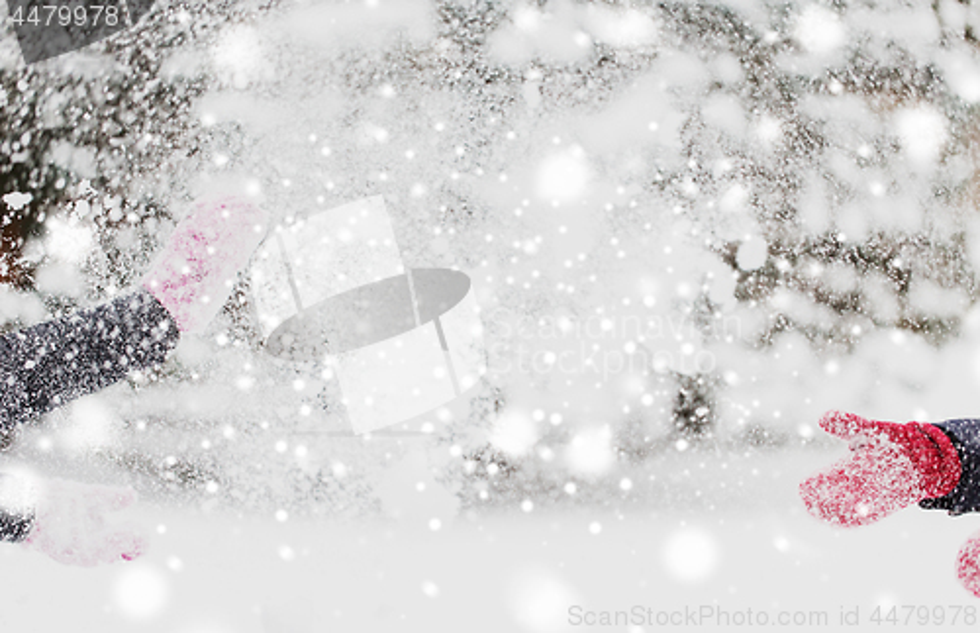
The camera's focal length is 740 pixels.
<question>Does the gap between the lens and the red mitten at pixel (881, 469) exceed 400 millimetres? Reply YES or NO.</question>
<answer>YES</answer>
<question>How far is pixel (828, 81) to the red mitten at pixel (881, 469)?</question>
<answer>around 542 millimetres</answer>
<question>Could you estimate how far pixel (483, 36) is from the camera?</question>
<answer>around 967 millimetres</answer>
<question>What's the depth of pixel (777, 463) in this frame?</question>
<answer>around 1004 millimetres</answer>
<question>How far off is pixel (581, 120) from whoever took this picture?</question>
<answer>around 943 millimetres</answer>
<question>Estimate the distance from the camera to pixel (828, 81).</question>
<answer>around 1035 millimetres</answer>
